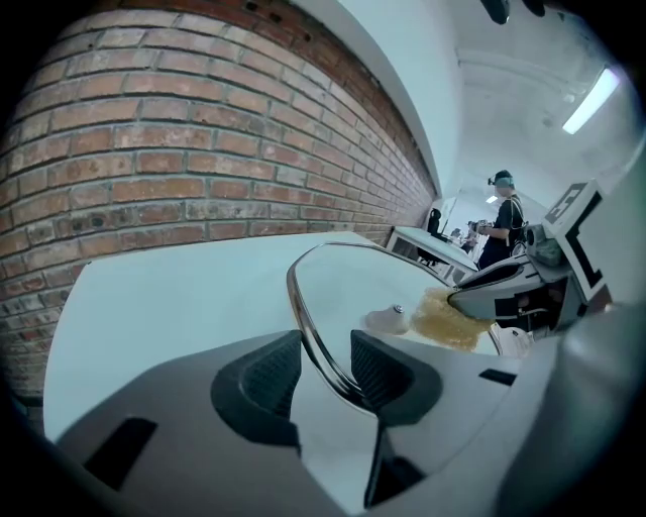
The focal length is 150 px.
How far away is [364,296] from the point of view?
26.9cm

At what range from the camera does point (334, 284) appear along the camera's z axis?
280mm

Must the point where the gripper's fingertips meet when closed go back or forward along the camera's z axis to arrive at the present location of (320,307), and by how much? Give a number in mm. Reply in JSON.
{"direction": "forward", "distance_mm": 109}

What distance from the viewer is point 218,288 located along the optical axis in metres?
0.189

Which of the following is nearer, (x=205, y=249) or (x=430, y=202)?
(x=205, y=249)

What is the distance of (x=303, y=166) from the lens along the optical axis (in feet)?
1.519

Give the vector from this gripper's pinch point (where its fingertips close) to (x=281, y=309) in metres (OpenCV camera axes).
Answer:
(-0.068, 0.018, 0.085)

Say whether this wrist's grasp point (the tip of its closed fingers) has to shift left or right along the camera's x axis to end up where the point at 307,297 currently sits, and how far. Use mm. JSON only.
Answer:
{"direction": "left", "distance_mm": 36}

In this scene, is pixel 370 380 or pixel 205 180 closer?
pixel 370 380

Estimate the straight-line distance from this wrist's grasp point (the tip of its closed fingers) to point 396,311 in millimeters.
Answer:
118

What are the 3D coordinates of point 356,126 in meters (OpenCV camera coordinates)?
(0.130, -0.544, 0.515)

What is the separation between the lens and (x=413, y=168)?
110.6 centimetres

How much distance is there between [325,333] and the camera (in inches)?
7.08

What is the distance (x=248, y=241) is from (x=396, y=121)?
3.264 feet

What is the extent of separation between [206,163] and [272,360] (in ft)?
1.397

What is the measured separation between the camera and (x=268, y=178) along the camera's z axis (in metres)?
0.407

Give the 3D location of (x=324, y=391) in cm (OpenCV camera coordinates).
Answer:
(-0.1, 12.7, 11.6)

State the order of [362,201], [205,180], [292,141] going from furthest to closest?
[362,201], [292,141], [205,180]

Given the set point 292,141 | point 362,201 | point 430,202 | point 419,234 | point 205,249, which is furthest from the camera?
point 430,202

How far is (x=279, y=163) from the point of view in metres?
0.403

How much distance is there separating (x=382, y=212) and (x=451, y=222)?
3754 millimetres

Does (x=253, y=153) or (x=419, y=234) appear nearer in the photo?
(x=253, y=153)

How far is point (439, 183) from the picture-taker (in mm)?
1575

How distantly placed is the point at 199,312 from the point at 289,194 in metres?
0.436

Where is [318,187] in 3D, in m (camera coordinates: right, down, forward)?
(-0.028, -0.267, 0.553)

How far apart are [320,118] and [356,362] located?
0.619m

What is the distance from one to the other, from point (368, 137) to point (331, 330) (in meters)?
0.795
